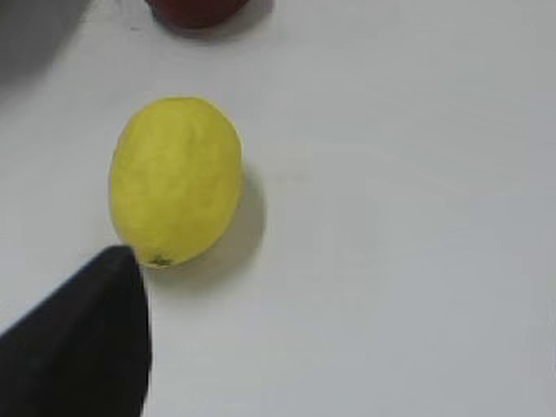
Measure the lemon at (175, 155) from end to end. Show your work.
Real span ≈ 7.3 cm
Edges: (175, 98), (175, 263)
Apparent span = 263 - 98 = 165 px
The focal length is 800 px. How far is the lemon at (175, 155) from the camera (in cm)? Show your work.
Depth = focal length * real span / apparent span = 800 * 7.3 / 165 = 35.4 cm
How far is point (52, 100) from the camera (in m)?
0.429
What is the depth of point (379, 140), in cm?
42.0
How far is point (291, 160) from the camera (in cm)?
41.0
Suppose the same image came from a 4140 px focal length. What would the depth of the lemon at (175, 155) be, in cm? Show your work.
Depth = focal length * real span / apparent span = 4140 * 7.3 / 165 = 183.2 cm
